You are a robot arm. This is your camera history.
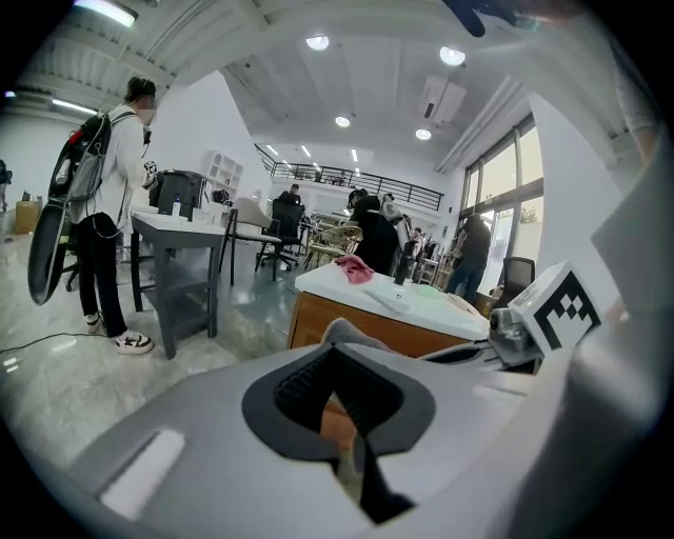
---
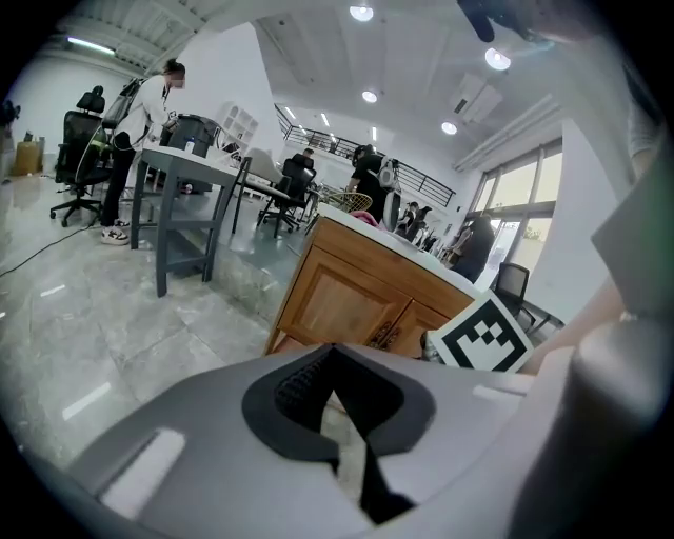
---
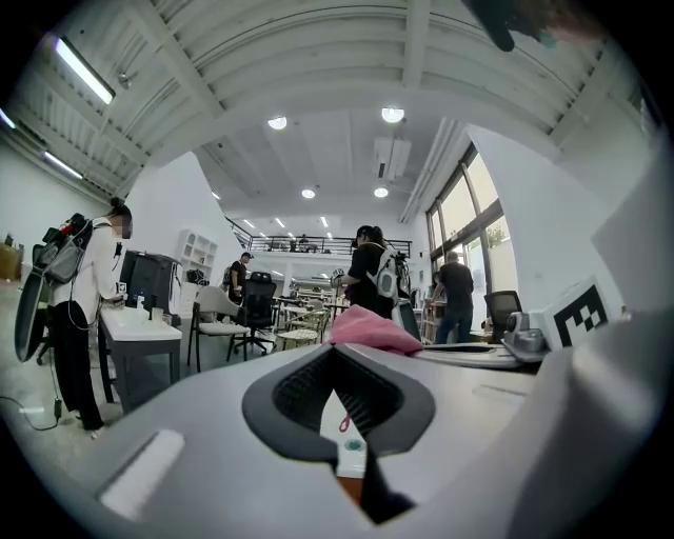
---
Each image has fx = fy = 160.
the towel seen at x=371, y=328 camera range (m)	0.13
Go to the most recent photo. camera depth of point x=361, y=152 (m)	4.61
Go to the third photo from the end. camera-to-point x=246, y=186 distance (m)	3.82
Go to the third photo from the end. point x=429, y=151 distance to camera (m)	4.78
